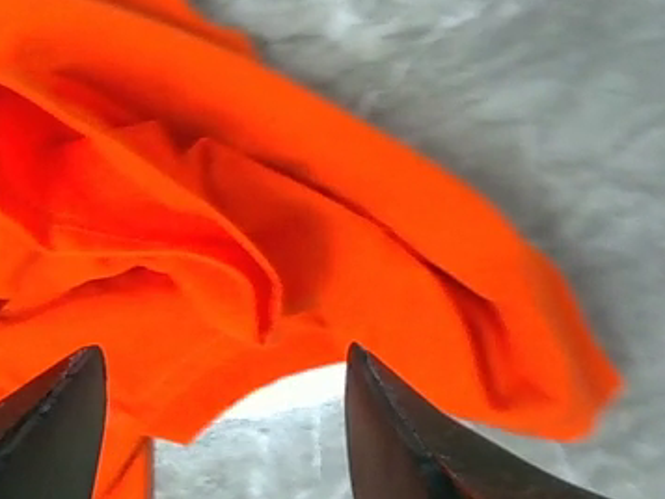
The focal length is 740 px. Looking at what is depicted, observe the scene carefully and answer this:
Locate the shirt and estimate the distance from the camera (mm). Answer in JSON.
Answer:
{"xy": [103, 187], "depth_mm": 235}

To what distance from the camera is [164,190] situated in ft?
0.75

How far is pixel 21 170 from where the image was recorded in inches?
9.30

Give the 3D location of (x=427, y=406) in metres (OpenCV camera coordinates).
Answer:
(0.014, 0.024, 0.112)

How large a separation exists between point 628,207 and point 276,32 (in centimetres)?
14.4

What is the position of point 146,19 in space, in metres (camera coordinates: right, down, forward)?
(-0.064, -0.079, 0.247)

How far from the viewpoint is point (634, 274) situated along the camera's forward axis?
275mm

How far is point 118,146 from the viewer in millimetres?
236

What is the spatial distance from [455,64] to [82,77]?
134 millimetres

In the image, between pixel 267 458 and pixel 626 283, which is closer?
pixel 626 283

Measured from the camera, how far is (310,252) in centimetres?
24.6

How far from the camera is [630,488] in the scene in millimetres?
286

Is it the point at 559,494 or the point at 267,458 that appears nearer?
the point at 559,494

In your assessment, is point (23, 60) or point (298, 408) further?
point (298, 408)

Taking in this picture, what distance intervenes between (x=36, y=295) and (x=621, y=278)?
0.22m

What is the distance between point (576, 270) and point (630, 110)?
2.31 inches

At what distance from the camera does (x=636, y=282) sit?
10.83 inches

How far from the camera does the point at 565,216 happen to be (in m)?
0.28
